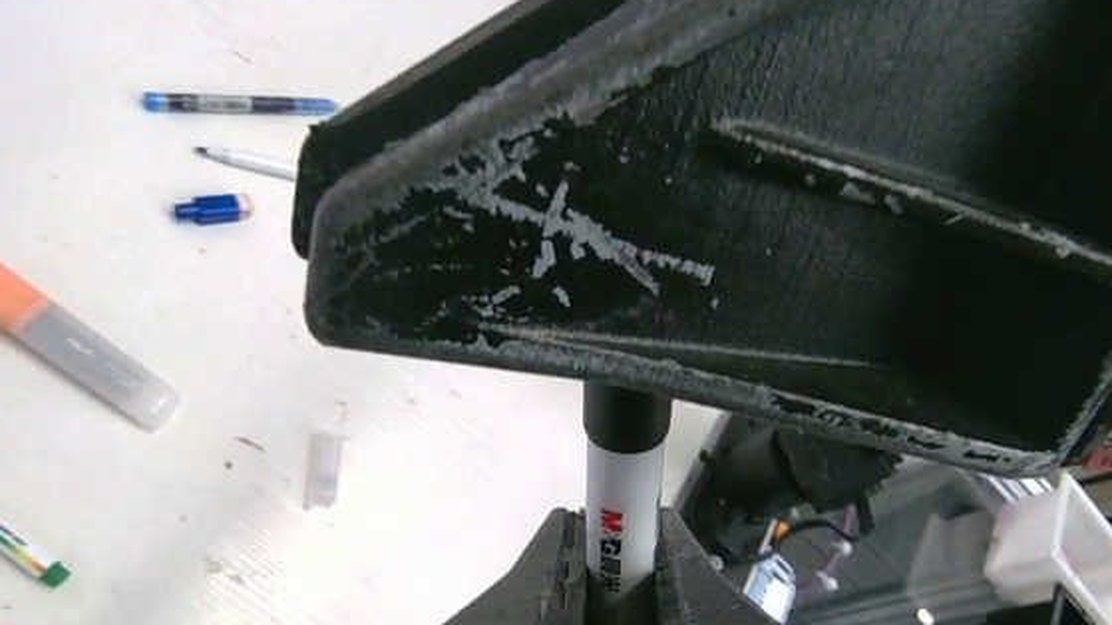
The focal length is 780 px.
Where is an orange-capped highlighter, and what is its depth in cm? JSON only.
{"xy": [16, 307], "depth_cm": 36.5}
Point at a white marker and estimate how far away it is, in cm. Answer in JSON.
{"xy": [627, 422], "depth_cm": 9.9}
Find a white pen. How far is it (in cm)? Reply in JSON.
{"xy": [233, 158], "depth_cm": 46.7}
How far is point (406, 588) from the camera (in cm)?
43.7
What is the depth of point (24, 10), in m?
0.43
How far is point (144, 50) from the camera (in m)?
0.46
